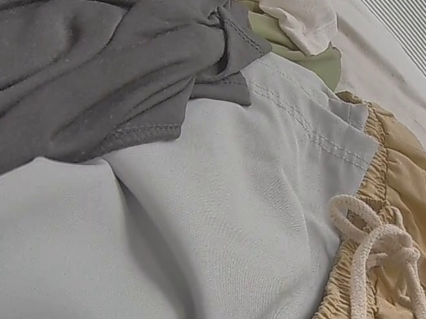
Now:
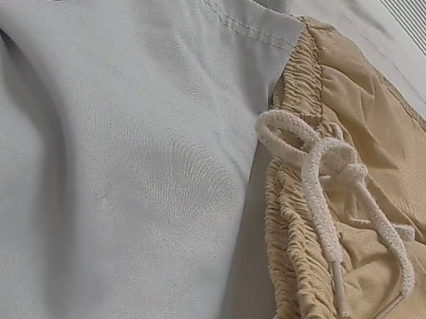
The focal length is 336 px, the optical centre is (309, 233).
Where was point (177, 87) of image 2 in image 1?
[282, 229]
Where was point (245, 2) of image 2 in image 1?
[330, 117]
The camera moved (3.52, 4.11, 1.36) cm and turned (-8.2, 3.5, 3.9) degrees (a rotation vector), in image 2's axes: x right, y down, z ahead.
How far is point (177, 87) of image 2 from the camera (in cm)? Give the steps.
In image 1: (282, 229)
Lens distortion: too large to triangulate
Estimated depth ≈ 13.1 cm
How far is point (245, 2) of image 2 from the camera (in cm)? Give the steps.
In image 1: (330, 117)
Lens distortion: too large to triangulate
Estimated depth ≈ 18.4 cm
